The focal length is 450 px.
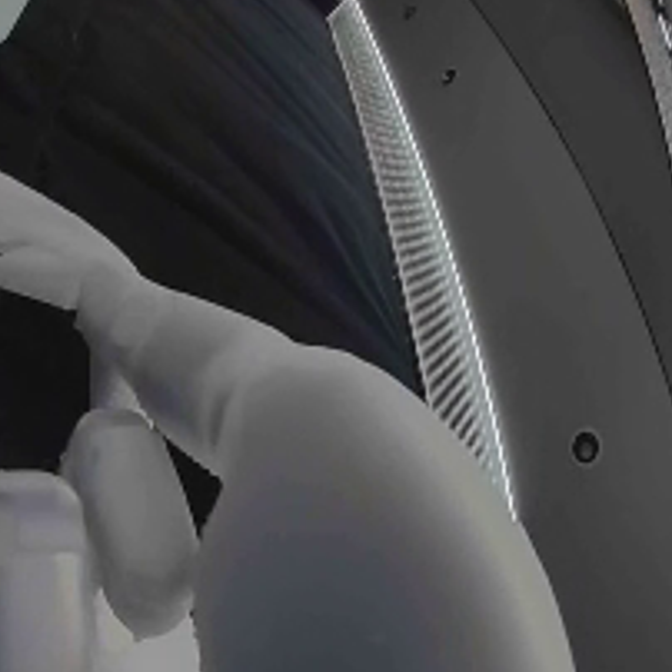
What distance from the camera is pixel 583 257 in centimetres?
143.4

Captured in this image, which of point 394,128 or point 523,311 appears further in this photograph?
point 394,128

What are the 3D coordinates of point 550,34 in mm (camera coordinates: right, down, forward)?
(907, -974, 1664)

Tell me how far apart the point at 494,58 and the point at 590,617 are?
5.493 ft

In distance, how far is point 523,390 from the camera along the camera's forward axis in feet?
4.778

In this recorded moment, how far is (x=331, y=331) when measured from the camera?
4.029ft

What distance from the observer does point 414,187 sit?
1.901 metres

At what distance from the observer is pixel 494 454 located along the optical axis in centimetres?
146.1

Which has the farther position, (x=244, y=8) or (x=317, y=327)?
(x=244, y=8)

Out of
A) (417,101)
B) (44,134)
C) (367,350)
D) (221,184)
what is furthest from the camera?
(417,101)

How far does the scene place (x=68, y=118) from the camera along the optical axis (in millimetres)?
684

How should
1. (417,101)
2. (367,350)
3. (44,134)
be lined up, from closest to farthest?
(44,134), (367,350), (417,101)

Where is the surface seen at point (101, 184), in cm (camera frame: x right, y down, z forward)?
(-39.4, -22.7, 70.3)

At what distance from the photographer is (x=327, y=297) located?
4.182 ft

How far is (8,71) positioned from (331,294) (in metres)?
0.921

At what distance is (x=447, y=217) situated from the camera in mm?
1779

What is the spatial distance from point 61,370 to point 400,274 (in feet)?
4.909

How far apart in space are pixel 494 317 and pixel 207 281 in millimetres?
1077

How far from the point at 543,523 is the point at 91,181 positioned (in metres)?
1.408

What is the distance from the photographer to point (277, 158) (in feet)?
4.252

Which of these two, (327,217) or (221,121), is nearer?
(221,121)

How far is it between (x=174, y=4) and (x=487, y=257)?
122.0 cm

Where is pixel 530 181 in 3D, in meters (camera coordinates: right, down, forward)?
(0.721, -0.457, 1.603)
